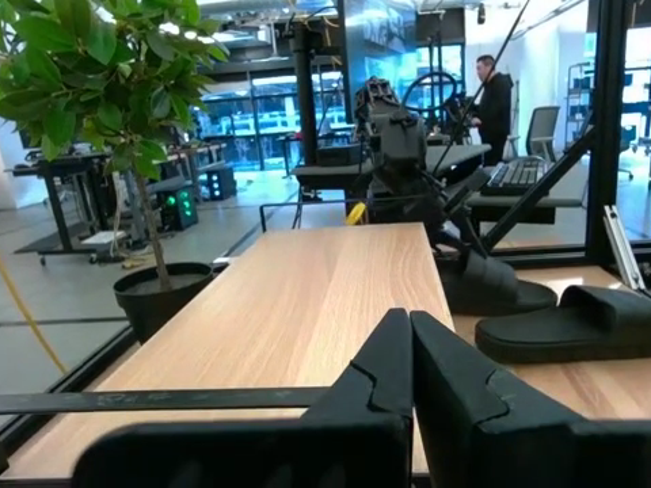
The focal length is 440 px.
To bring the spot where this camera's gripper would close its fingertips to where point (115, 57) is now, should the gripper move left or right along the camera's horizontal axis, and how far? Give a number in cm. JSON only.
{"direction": "left", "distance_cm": 21.0}

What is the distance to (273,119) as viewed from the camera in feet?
15.119

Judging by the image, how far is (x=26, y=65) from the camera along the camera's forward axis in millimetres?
415

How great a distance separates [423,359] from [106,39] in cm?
42.9

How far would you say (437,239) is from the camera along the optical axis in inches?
23.79

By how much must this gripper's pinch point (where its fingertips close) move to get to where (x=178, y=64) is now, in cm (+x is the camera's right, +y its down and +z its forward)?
(-16.5, -19.8, 34.3)

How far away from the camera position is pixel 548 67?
377.9 centimetres

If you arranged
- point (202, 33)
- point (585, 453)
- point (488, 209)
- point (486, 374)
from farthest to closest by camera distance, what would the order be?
point (488, 209)
point (202, 33)
point (486, 374)
point (585, 453)

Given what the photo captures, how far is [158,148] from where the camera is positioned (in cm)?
47.4

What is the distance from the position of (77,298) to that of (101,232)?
3.516 feet

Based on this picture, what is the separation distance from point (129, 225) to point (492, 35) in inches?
143.86

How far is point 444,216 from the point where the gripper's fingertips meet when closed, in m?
0.511

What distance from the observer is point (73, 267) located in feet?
11.987

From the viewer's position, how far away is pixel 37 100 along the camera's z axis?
42.0 centimetres

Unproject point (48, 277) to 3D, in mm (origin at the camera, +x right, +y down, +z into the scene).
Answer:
(-2062, 250, 3473)

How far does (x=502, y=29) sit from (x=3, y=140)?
196.53 inches

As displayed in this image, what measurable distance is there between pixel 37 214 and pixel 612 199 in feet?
18.045

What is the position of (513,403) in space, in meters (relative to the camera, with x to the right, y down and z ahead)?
(0.026, 0.022, 0.059)

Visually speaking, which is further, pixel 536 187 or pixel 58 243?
pixel 58 243

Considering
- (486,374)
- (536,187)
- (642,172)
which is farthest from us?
(642,172)

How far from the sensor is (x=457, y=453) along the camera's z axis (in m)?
0.066

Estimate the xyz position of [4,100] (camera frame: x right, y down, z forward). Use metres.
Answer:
(-0.281, -0.126, 0.414)

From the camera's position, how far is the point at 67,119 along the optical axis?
433 mm

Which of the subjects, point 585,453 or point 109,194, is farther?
point 109,194

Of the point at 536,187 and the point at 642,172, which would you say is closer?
the point at 536,187

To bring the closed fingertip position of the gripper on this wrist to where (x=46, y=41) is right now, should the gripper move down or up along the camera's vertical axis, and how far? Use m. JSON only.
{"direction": "up", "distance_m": 0.196}

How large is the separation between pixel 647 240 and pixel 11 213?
19.329 feet
